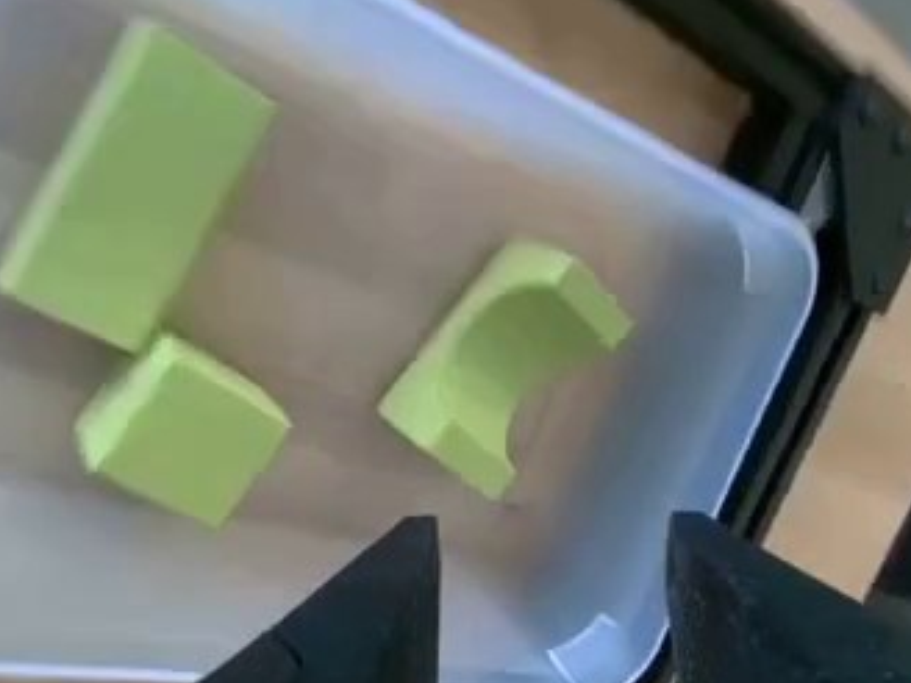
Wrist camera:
| the light green block near <173, 120> longest visible dimension (millimeters) | 61 |
